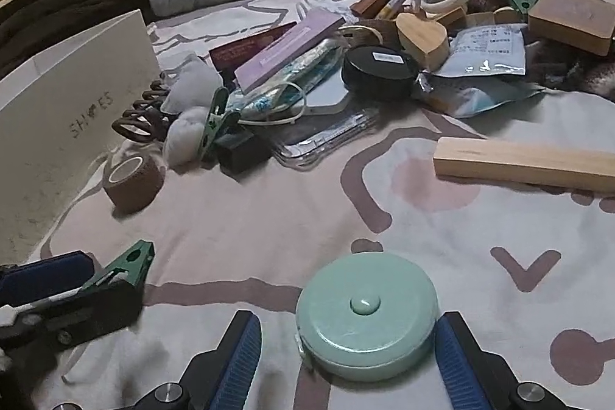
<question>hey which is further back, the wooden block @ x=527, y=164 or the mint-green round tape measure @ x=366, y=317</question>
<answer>the wooden block</answer>
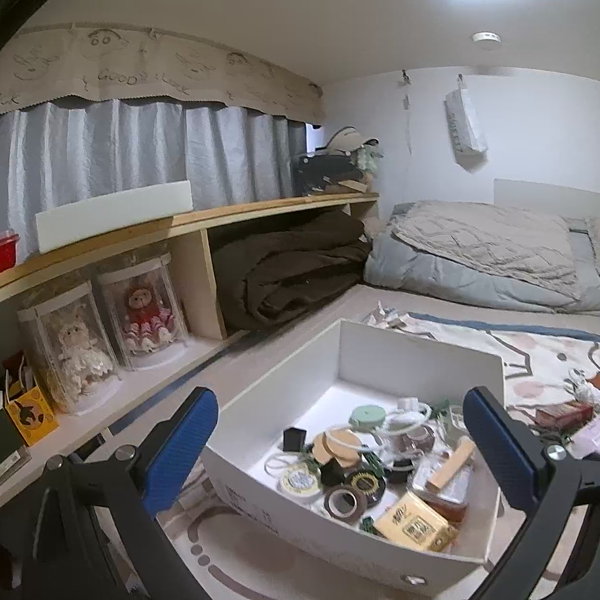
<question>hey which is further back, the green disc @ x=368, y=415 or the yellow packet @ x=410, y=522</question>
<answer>the green disc</answer>
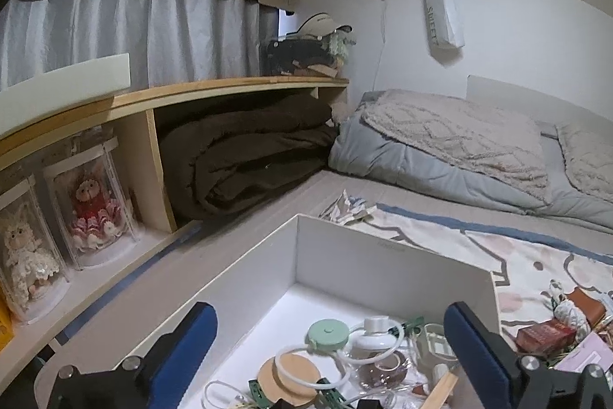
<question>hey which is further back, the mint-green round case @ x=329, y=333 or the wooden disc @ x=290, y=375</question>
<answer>the mint-green round case</answer>
